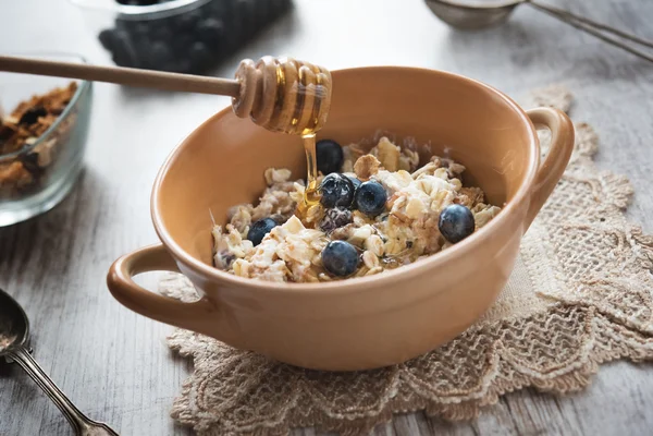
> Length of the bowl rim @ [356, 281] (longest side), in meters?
0.136 m
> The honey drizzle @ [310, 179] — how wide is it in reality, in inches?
0.2 in
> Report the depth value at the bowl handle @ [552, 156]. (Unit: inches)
17.3 in
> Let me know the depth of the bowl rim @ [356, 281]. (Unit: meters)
0.391 m
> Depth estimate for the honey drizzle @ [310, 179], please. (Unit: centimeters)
49.6 cm
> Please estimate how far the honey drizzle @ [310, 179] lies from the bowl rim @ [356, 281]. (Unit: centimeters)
11.4 cm
